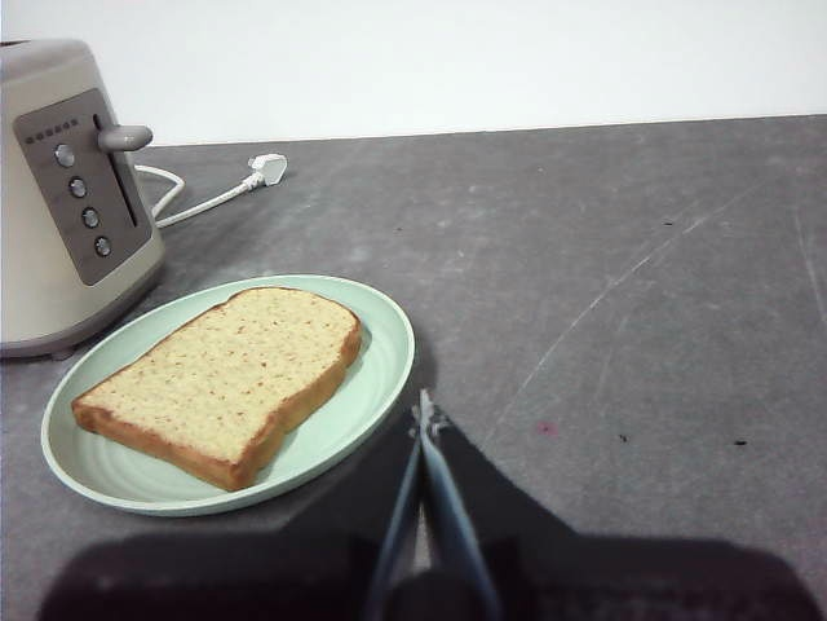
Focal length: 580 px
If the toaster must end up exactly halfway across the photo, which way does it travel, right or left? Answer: Right
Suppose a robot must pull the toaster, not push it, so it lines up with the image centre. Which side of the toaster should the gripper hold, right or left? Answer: Right
